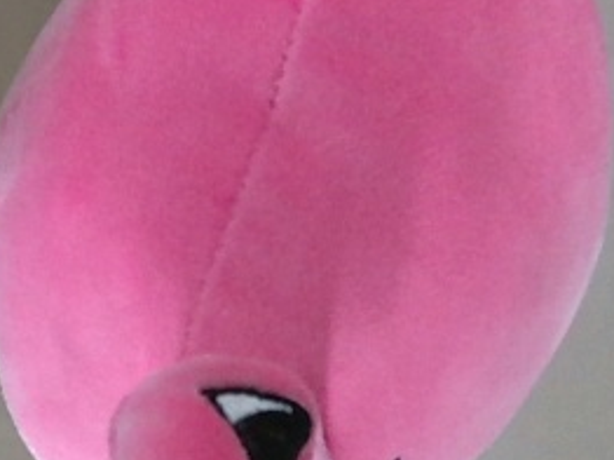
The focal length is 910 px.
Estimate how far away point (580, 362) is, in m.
0.57
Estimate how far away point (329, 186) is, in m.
0.15
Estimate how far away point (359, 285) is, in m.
0.15
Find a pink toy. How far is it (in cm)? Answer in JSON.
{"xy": [298, 170], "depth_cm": 15.2}
